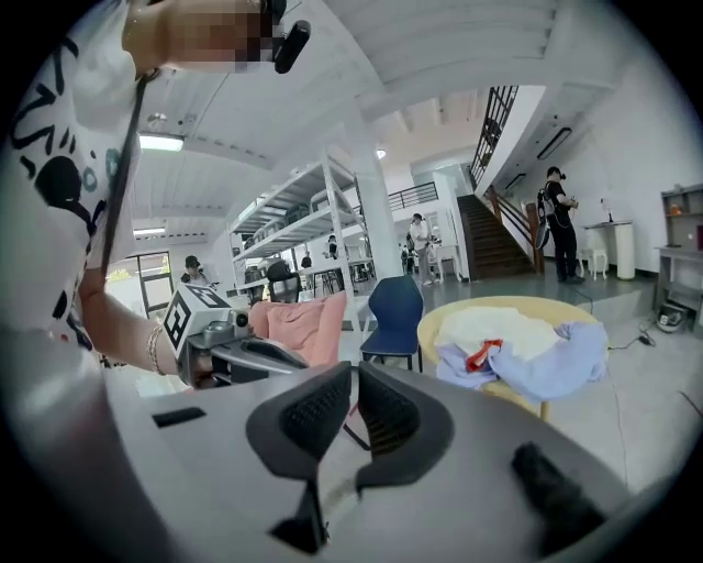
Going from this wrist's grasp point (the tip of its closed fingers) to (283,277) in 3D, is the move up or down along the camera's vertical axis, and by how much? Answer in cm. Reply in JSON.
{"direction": "up", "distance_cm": 9.4}

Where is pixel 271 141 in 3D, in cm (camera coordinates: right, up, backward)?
(-117.2, 198.8, -179.0)

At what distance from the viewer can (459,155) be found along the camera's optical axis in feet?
17.610

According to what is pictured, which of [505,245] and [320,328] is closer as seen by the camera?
[320,328]

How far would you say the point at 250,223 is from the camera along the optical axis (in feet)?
6.705

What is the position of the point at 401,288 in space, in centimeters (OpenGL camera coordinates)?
(36.8, -5.1, -129.3)

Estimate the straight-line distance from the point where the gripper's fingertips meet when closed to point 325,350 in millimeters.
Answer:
499

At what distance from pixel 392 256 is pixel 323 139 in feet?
5.858

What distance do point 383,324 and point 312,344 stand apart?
2.411 ft

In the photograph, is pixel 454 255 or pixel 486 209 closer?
pixel 454 255

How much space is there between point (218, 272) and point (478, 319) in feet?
20.170

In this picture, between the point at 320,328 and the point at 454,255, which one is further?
the point at 454,255

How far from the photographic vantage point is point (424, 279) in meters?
3.583

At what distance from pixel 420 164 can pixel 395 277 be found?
7427 millimetres

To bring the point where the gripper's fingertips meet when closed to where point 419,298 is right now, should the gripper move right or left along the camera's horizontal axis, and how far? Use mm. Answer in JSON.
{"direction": "right", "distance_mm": 484}

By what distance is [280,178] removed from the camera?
2.336 m

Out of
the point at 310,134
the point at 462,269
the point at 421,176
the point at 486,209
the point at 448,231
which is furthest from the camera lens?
the point at 421,176

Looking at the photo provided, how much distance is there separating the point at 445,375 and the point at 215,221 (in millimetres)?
5303

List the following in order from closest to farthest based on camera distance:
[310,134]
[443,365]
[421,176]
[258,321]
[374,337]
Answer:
[443,365], [258,321], [374,337], [310,134], [421,176]

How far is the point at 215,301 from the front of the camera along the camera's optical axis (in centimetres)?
19.1

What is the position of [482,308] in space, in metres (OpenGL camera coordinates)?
(0.393, -0.080, -0.438)

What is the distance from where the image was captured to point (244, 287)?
2.093m

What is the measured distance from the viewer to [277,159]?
2108 millimetres

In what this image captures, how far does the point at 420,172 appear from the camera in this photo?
639.2cm

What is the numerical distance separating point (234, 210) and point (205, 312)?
13.294 ft

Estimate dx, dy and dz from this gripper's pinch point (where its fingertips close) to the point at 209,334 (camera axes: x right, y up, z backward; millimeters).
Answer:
(-160, -7, -44)

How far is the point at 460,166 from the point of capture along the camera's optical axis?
18.611 feet
